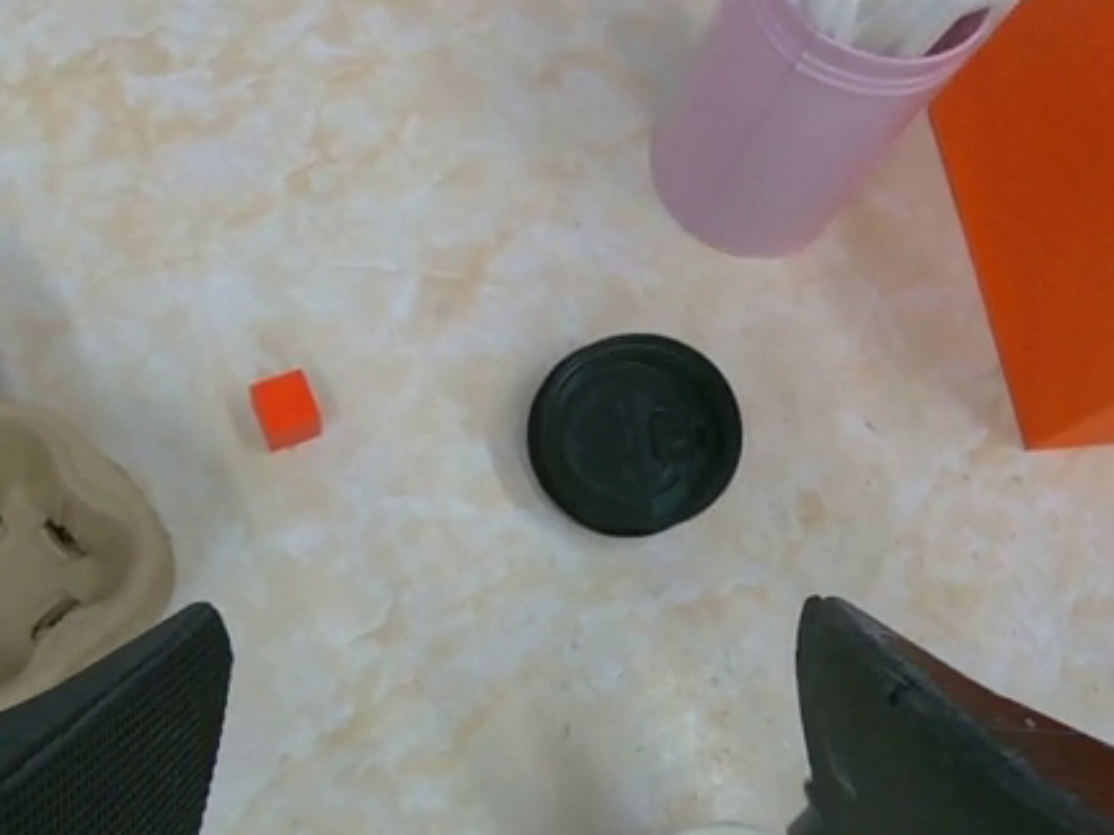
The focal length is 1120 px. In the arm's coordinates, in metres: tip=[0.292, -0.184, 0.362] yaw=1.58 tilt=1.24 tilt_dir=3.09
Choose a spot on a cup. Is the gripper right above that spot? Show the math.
Cup: pixel (787, 120)
Spot straight below the gripper: (375, 816)
Gap right in the picture ≈ 0.161 m
Gap up in the picture ≈ 0.286 m
Picture right, in the arm's axes = (cos(yaw), sin(yaw)) = (cos(1.58), sin(1.58)) = (-0.009, 1.000)
Picture up, in the arm's axes = (-sin(yaw), cos(yaw)) = (-1.000, -0.009)
Move = gap right * picture right + gap up * picture up = 0.161 * (-0.009, 1.000) + 0.286 * (-1.000, -0.009) = (-0.287, 0.158) m
Goal = tip + move = (0.292, -0.184) + (-0.287, 0.158) = (0.005, -0.026) m
Distance to move = sqrt((-0.287)^2 + 0.158^2) = 0.328 m
Lined up (within 0.02 m)? 0.328 >= 0.02, so no
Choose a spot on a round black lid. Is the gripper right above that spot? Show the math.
Round black lid: pixel (634, 435)
Spot straight below the gripper: (375, 816)
Gap right in the picture ≈ 0.111 m
Gap up in the picture ≈ 0.168 m
Picture right, in the arm's axes = (cos(yaw), sin(yaw)) = (cos(1.58), sin(1.58)) = (-0.009, 1.000)
Picture up, in the arm's axes = (-sin(yaw), cos(yaw)) = (-1.000, -0.009)
Move = gap right * picture right + gap up * picture up = 0.111 * (-0.009, 1.000) + 0.168 * (-1.000, -0.009) = (-0.169, 0.109) m
Goal = tip + move = (0.292, -0.184) + (-0.169, 0.109) = (0.123, -0.075) m
Distance to move = sqrt((-0.169)^2 + 0.109^2) = 0.201 m
Lined up (within 0.02 m)? 0.201 >= 0.02, so no
